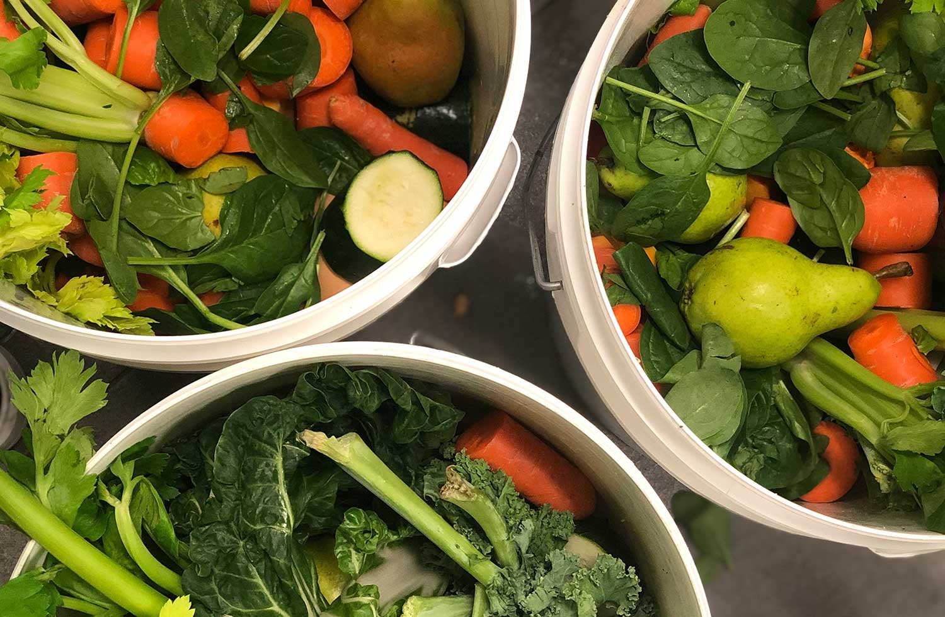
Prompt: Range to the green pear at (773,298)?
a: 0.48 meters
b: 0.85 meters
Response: a

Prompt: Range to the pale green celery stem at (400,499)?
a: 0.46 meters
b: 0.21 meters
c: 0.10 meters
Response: a

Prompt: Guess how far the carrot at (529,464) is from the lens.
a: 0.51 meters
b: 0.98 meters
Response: a

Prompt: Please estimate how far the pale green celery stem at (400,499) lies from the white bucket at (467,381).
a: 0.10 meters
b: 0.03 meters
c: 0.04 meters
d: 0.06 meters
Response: d

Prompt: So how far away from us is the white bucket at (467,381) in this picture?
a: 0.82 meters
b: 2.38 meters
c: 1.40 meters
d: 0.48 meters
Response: d

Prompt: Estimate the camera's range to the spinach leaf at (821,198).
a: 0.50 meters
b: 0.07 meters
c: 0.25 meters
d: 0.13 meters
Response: a

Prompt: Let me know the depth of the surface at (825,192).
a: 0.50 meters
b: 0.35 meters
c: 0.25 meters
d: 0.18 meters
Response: a

